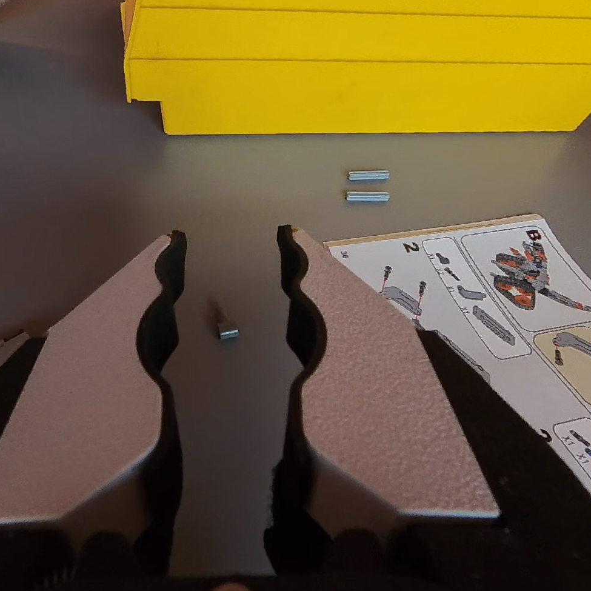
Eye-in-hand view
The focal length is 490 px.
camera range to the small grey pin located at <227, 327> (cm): 20.0
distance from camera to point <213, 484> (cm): 17.2
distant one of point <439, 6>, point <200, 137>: point <200, 137>
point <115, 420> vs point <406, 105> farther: point <406, 105>
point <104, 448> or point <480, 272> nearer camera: point <104, 448>
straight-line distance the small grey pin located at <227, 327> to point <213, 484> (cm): 6.0
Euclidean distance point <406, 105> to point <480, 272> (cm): 10.8
